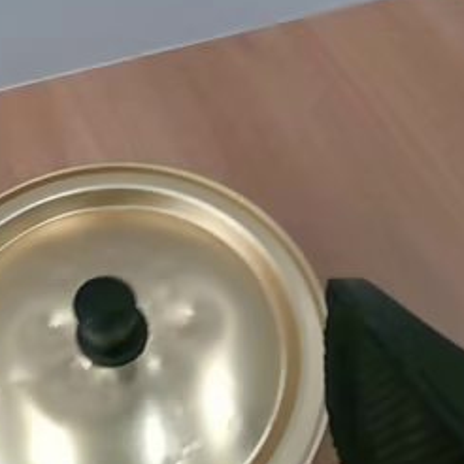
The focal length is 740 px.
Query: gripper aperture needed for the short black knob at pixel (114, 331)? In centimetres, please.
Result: 2.3
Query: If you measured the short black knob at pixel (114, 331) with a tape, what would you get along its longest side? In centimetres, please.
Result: 3.4
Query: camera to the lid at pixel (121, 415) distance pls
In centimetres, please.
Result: 26.2
